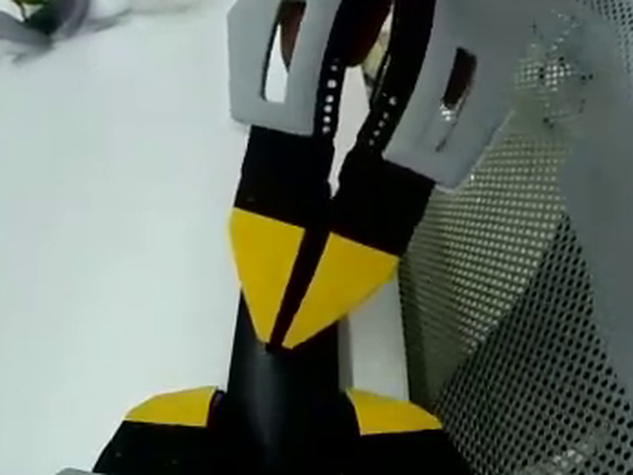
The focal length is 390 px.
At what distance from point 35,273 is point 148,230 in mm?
66

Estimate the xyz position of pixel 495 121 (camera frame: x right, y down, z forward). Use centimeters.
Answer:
(4.4, -2.7, 8.4)

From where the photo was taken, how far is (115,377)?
12.7 cm

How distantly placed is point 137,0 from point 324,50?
1.891ft

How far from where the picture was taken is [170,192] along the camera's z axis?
203 millimetres

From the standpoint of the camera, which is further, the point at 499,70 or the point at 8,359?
the point at 8,359

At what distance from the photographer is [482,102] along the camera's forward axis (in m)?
0.082

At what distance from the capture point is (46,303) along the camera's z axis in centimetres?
14.5

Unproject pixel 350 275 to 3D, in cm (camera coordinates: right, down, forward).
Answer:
(0.9, 1.0, 10.1)

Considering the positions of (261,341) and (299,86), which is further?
(261,341)

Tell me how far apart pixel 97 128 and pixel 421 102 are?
25.9 cm

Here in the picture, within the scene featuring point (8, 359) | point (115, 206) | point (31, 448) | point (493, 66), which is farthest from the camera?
point (115, 206)

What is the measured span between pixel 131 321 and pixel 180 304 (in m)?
0.023

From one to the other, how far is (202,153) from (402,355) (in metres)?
0.168

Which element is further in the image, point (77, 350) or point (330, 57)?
point (77, 350)

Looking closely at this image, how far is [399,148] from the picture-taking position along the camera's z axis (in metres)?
0.088

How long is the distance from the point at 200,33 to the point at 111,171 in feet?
0.952

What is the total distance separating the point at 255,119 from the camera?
8.7 centimetres

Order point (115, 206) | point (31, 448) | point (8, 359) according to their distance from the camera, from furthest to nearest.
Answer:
point (115, 206) > point (8, 359) > point (31, 448)

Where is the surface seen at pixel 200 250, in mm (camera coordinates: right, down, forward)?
(-54, 7, 176)

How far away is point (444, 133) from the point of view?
8.6 cm

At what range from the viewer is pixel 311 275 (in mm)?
106

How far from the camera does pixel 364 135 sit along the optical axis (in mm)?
92
